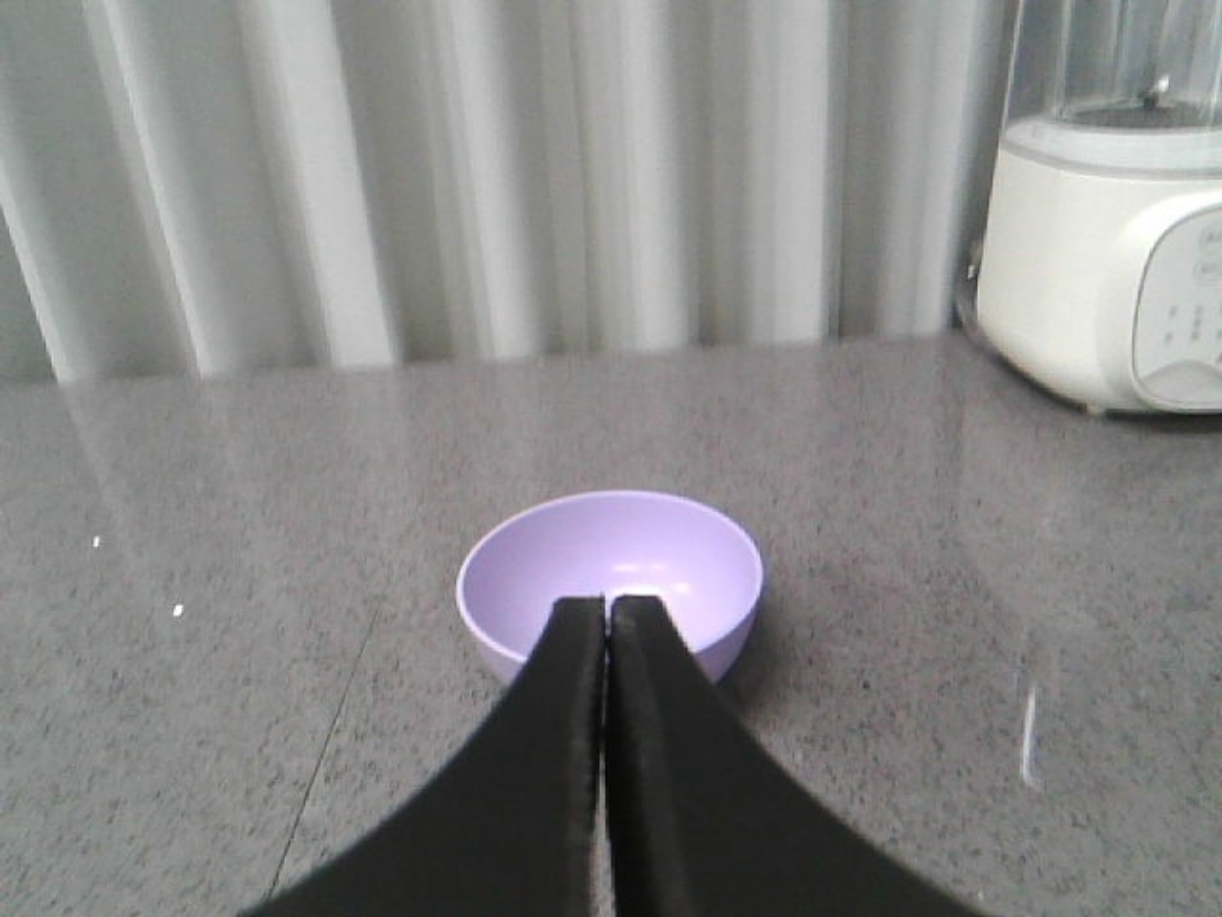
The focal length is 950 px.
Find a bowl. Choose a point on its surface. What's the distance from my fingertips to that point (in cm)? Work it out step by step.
Where the fingertips would meet: pixel (610, 664), depth ≈ 12.0 cm
Bowl: pixel (604, 543), depth ≈ 47.0 cm
Ahead = object depth - fingertip depth = 47.0 - 12.0 = 35.0 cm
Right of the fingertips ≈ -0.3 cm
Down from the fingertips ≈ 2.8 cm
Straight-line distance = √(ahead² + right² + down²) = √(35.0² + (-0.3)² + 2.8²) = 35.1 cm
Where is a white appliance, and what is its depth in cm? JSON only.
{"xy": [1100, 262], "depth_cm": 57.3}
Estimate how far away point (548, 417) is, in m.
0.690
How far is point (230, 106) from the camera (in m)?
0.749
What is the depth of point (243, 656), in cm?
46.9
